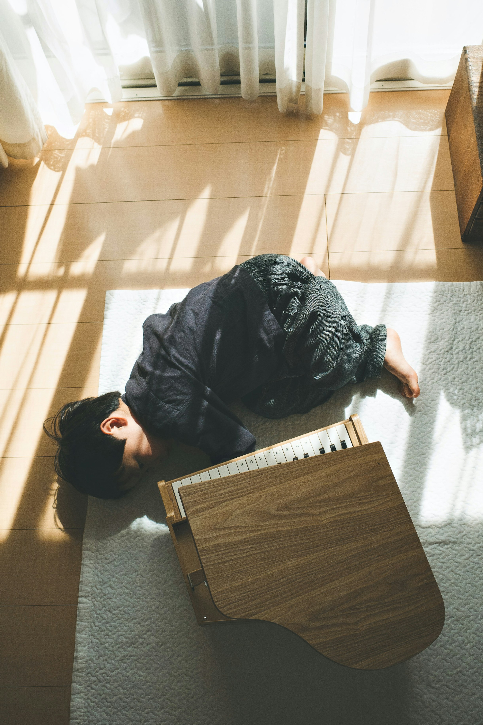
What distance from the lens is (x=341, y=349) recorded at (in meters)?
1.53

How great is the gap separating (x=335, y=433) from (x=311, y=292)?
1.12ft

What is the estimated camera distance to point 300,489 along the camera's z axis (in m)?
1.26

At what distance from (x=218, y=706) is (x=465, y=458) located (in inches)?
30.8

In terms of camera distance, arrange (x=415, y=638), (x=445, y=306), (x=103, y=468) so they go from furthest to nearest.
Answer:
(x=445, y=306) > (x=103, y=468) > (x=415, y=638)

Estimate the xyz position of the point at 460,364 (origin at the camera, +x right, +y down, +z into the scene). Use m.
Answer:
(0.56, 0.00, 1.66)

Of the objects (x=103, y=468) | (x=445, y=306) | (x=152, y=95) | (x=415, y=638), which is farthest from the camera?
(x=152, y=95)

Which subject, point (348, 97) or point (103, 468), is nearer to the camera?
point (103, 468)

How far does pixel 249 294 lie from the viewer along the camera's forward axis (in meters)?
1.52

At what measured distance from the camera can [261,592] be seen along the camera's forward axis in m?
1.20

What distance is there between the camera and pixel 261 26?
1803 mm

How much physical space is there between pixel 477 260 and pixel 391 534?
2.88 feet

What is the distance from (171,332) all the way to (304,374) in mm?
340

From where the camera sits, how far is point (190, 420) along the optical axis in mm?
1471

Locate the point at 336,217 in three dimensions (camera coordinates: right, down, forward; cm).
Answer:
(28, -42, 183)

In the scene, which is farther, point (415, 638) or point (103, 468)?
point (103, 468)

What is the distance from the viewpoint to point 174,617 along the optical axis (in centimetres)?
153

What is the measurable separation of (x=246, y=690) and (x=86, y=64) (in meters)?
1.70

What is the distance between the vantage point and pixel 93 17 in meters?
1.70

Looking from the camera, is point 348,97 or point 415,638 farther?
point 348,97

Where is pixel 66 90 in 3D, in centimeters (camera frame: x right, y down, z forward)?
(-51, -79, 183)

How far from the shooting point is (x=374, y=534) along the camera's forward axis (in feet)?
4.09

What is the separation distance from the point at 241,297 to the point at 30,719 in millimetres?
1039
